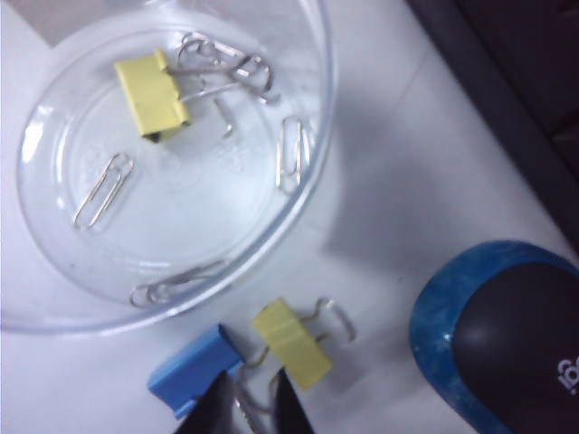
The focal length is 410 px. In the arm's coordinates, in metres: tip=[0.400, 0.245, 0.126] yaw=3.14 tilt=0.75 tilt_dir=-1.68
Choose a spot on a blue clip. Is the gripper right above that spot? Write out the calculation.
Blue clip: pixel (194, 371)
Spot straight below the gripper: (256, 353)
Offset right in the picture: about -0.018 m
Offset up in the picture: about -0.004 m
Picture right, in the arm's axes = (cos(yaw), sin(yaw)) = (cos(3.14), sin(3.14)) = (-1.000, 0.002)
Picture up, in the arm's axes = (-sin(yaw), cos(yaw)) = (-0.002, -1.000)
Move = offset right * picture right + offset up * picture up = -0.018 * (-1.000, 0.002) + (-0.004) * (-0.002, -1.000) = (0.018, 0.004) m
New position = tip + move = (0.400, 0.245) + (0.018, 0.004) = (0.418, 0.249) m
Length of the move = sqrt(0.018^2 + 0.004^2) = 0.018 m
Lined up (within 0.02 m)? 0.018 < 0.02, so yes
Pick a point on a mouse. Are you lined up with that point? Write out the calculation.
Mouse: pixel (502, 335)
Spot straight below the gripper: (256, 353)
Offset right in the picture: about 0.062 m
Offset up in the picture: about 0.009 m
Picture right, in the arm's axes = (cos(yaw), sin(yaw)) = (cos(3.14), sin(3.14)) = (-1.000, 0.002)
Picture up, in the arm's axes = (-sin(yaw), cos(yaw)) = (-0.002, -1.000)
Move = offset right * picture right + offset up * picture up = 0.062 * (-1.000, 0.002) + 0.009 * (-0.002, -1.000) = (-0.062, -0.009) m
New position = tip + move = (0.400, 0.245) + (-0.062, -0.009) = (0.338, 0.236) m
Length of the move = sqrt((-0.062)^2 + (-0.009)^2) = 0.063 m
Lined up (within 0.02 m)? 0.063 >= 0.02, so no
